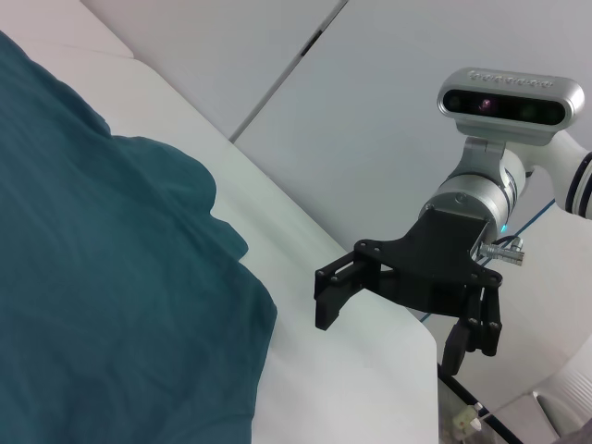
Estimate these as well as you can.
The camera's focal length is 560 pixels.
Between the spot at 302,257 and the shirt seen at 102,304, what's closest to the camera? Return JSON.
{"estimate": "shirt seen at 102,304"}
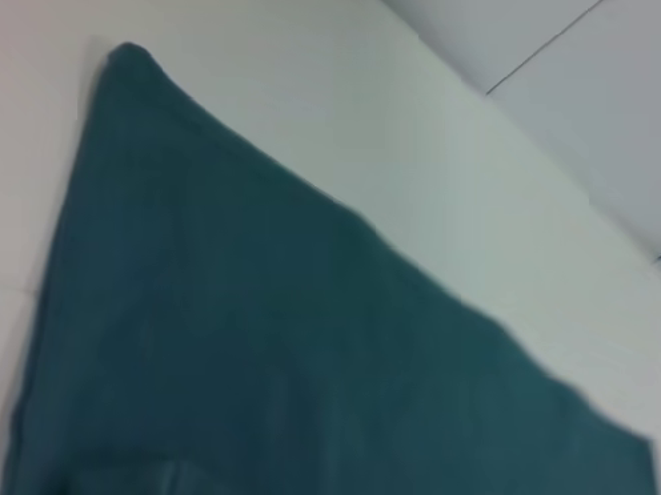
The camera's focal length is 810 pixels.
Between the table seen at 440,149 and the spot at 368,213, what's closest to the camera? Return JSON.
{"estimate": "spot at 368,213"}
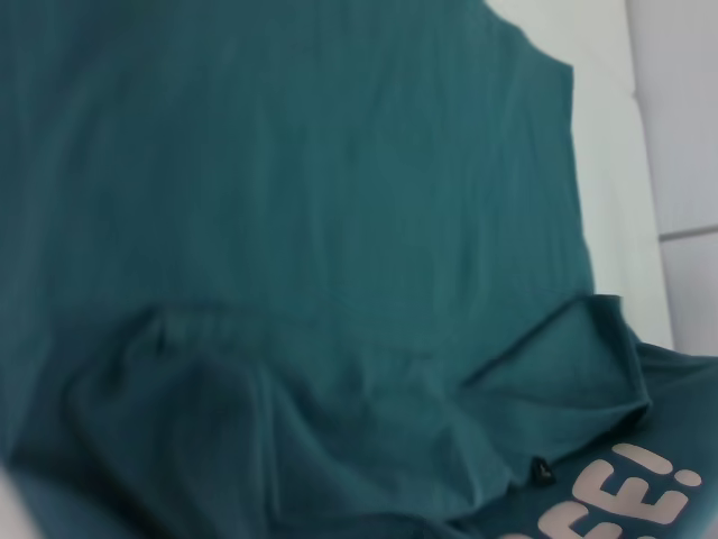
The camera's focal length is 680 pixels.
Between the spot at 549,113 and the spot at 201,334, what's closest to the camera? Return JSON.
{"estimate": "spot at 201,334"}
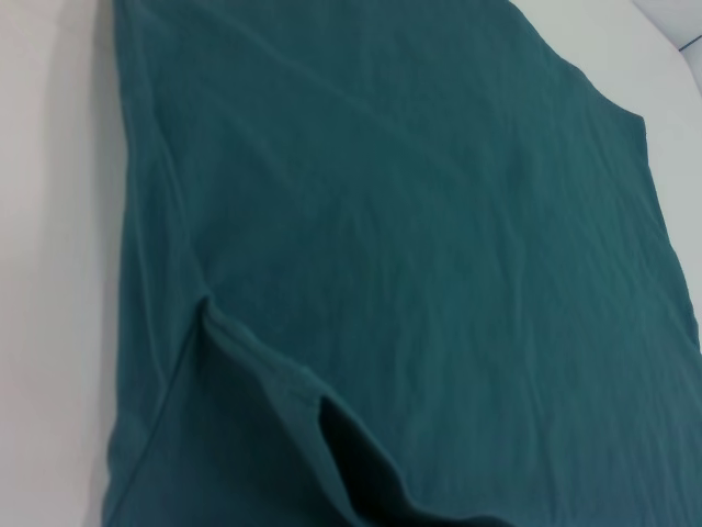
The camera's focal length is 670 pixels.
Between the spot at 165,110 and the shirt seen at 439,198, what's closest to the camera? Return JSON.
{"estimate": "spot at 165,110"}
